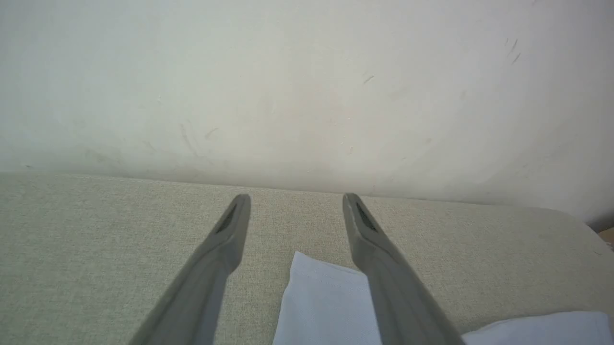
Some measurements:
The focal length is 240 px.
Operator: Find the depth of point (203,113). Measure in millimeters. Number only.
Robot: 347
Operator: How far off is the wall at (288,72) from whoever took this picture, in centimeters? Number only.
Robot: 30.0
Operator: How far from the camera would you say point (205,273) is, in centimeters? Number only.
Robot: 6.6
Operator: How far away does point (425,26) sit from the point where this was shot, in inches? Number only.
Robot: 10.2
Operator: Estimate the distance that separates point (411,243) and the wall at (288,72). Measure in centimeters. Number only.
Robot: 26.9
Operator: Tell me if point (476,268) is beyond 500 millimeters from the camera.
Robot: No
